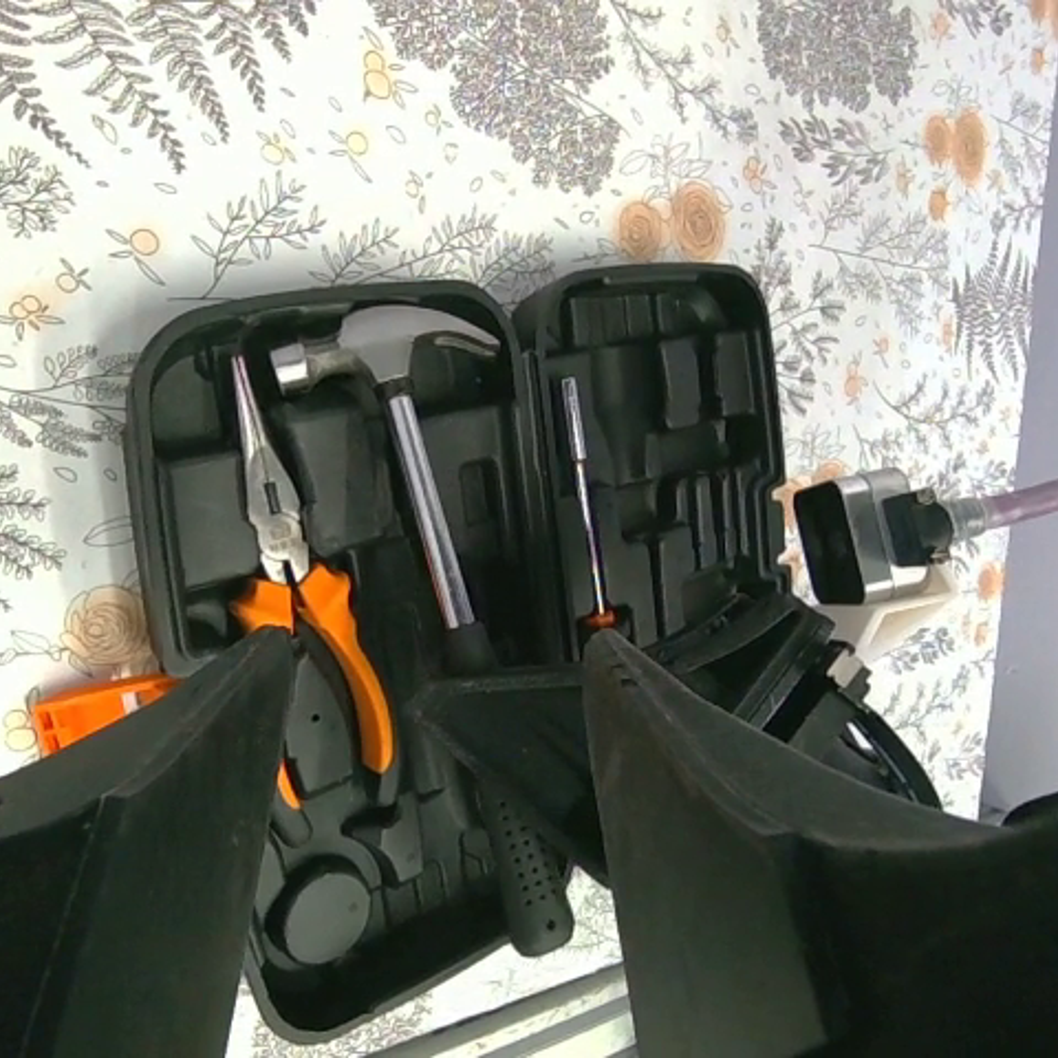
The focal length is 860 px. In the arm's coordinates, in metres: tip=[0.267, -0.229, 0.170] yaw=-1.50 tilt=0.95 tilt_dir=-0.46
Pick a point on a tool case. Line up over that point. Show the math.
Tool case: pixel (378, 891)
Going straight down, the gripper lands at: (185, 567)
Error right in the picture ≈ 0.073 m
Error up in the picture ≈ -0.130 m
Picture right, in the arm's axes = (cos(yaw), sin(yaw)) = (cos(-1.50), sin(-1.50)) = (0.071, -0.997)
Picture up, in the arm's axes = (-sin(yaw), cos(yaw)) = (0.997, 0.071)
Move = error right * picture right + error up * picture up = 0.073 * (0.071, -0.997) + (-0.130) * (0.997, 0.071) = (-0.124, -0.082) m
New position = tip + move = (0.267, -0.229) + (-0.124, -0.082) = (0.143, -0.311) m
Distance to move = sqrt((-0.124)^2 + (-0.082)^2) = 0.149 m
Lined up already (within 0.02 m)? 0.149 >= 0.02, so no
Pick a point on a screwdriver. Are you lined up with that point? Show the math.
Screwdriver: pixel (574, 450)
Going straight down, the gripper lands at: (185, 567)
Error right in the picture ≈ 0.160 m
Error up in the picture ≈ 0.035 m
Picture right, in the arm's axes = (cos(yaw), sin(yaw)) = (cos(-1.50), sin(-1.50)) = (0.071, -0.997)
Picture up, in the arm's axes = (-sin(yaw), cos(yaw)) = (0.997, 0.071)
Move = error right * picture right + error up * picture up = 0.160 * (0.071, -0.997) + 0.035 * (0.997, 0.071) = (0.046, -0.157) m
New position = tip + move = (0.267, -0.229) + (0.046, -0.157) = (0.313, -0.386) m
Distance to move = sqrt(0.046^2 + (-0.157)^2) = 0.164 m
Lined up (within 0.02 m)? 0.164 >= 0.02, so no
